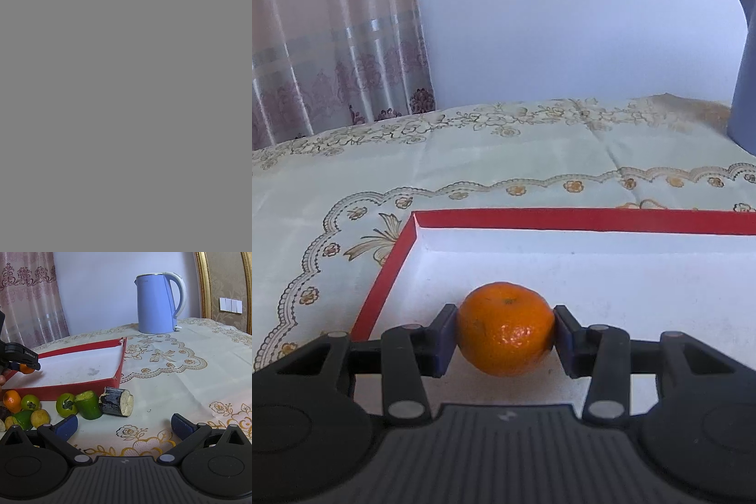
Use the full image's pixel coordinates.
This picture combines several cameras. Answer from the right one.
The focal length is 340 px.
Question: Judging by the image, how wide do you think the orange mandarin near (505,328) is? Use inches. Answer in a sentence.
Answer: The width across the orange mandarin near (505,328) works out to 1.5 in.

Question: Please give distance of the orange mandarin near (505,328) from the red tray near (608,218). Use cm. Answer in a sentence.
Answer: The vector from the orange mandarin near (505,328) to the red tray near (608,218) has a length of 12.4 cm.

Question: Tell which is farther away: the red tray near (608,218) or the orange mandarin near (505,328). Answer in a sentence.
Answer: Ranking the red tray near (608,218) and the orange mandarin near (505,328) by depth, the farther comes out as the red tray.

